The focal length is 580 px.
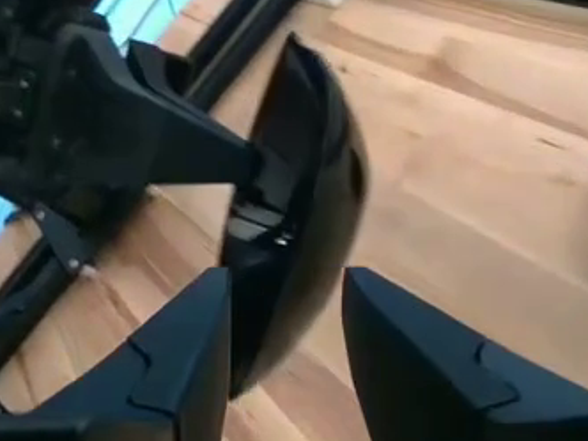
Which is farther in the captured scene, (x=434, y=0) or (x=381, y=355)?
(x=434, y=0)

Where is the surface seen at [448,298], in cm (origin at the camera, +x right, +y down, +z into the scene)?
(9.9, 5.0, 38.8)

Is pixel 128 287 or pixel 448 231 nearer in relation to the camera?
pixel 448 231

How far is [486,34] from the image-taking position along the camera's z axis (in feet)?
1.52

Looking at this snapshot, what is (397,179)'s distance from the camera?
447mm

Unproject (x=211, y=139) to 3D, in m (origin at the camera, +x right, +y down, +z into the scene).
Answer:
(-0.028, -0.027, 0.191)

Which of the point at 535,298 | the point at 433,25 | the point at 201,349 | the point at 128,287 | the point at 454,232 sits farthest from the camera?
the point at 128,287

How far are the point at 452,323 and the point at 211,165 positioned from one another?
126 millimetres

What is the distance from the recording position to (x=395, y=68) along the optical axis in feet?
1.63

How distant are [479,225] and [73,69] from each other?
11.68 inches

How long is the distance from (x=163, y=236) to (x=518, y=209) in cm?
31.5

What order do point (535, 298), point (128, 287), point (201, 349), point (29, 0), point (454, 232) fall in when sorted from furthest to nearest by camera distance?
point (128, 287)
point (454, 232)
point (535, 298)
point (29, 0)
point (201, 349)

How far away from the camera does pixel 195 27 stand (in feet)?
2.19

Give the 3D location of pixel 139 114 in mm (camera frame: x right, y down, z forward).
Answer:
(-52, -36, 187)

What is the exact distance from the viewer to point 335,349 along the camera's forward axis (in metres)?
0.41

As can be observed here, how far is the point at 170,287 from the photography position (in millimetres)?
516

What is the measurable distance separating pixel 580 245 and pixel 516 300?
5.0cm

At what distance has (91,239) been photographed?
0.57 m

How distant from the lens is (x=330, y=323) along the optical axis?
1.385ft

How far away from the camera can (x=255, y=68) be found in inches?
23.31

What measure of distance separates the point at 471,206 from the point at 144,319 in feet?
0.97

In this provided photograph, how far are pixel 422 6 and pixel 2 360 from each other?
54.1 centimetres

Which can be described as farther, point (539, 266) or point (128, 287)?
point (128, 287)
